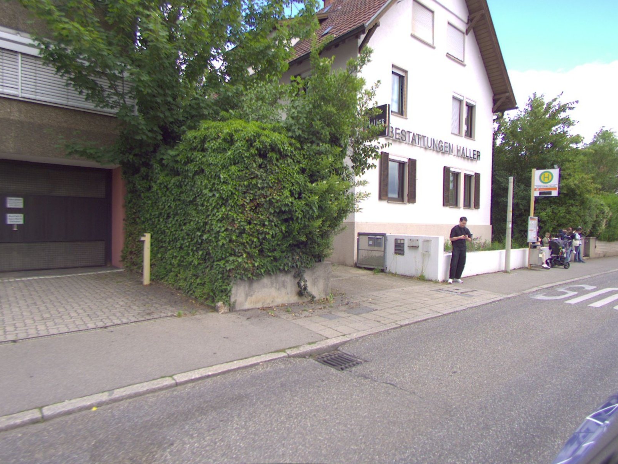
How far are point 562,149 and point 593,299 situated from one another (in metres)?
13.8

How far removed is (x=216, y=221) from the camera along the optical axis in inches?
243

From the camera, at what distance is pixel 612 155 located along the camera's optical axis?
27.9 metres

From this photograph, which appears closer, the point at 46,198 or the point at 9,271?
the point at 9,271

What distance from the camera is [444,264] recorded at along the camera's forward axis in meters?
10.6

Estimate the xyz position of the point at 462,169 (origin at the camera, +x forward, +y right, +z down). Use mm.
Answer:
(17272, 6739, -2658)

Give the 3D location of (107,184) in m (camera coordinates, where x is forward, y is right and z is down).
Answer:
(10.72, -5.79, -1.32)

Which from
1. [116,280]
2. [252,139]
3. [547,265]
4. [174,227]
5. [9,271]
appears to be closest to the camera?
[252,139]

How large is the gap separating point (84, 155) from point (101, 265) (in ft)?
11.5

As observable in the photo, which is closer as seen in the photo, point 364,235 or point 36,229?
point 36,229

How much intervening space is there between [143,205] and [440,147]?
11.8m

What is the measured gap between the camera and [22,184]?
9421 millimetres

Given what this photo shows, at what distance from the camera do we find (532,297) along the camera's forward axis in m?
8.81

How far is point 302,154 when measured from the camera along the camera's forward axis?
6.80 meters

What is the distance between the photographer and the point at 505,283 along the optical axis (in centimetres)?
1045

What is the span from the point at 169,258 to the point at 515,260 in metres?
11.7

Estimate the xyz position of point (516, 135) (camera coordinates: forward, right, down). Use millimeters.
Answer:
(20234, 10669, -4761)

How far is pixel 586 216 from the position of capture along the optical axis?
60.2 feet

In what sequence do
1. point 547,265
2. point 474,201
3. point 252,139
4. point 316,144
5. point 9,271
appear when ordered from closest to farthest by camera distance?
point 252,139, point 316,144, point 9,271, point 547,265, point 474,201

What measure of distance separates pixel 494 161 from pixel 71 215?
18.4 m

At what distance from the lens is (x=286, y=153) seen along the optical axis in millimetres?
6760

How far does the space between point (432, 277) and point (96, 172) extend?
9769 millimetres

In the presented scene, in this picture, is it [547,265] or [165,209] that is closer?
[165,209]
